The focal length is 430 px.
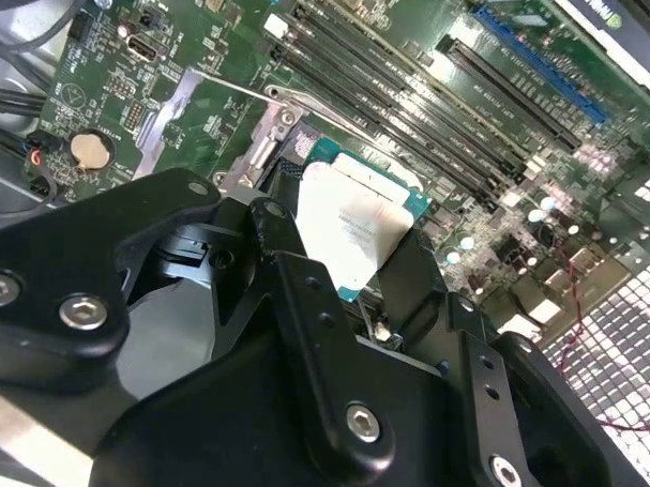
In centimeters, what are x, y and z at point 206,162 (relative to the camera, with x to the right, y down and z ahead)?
(-6.6, -4.5, 23.3)

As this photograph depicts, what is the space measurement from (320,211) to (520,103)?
0.441 ft

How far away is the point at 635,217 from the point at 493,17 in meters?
0.137

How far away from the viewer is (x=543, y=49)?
177 millimetres

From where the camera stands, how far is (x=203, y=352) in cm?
22.4

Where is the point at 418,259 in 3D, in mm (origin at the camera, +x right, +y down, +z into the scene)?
(31, 5, 142)

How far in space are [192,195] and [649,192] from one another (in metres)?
0.239

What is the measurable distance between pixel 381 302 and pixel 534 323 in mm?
93

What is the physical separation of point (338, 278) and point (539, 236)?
15.7cm

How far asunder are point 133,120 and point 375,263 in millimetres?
153

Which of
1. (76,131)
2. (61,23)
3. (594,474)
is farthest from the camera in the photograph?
(76,131)

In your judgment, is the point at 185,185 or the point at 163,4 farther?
the point at 163,4

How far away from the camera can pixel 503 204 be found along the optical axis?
230mm

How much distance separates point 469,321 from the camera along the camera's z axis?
0.384 ft

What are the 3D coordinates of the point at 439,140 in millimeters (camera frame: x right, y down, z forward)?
(61, -55, 228)

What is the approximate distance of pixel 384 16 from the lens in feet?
0.651

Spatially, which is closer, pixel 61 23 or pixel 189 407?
pixel 189 407

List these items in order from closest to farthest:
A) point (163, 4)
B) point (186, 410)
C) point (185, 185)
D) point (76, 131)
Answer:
point (186, 410)
point (185, 185)
point (163, 4)
point (76, 131)

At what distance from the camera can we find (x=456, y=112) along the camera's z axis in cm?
22.1

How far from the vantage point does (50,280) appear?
6.5cm

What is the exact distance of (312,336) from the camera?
0.075 m

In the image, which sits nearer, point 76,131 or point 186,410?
point 186,410

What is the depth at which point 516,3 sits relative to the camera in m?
0.152
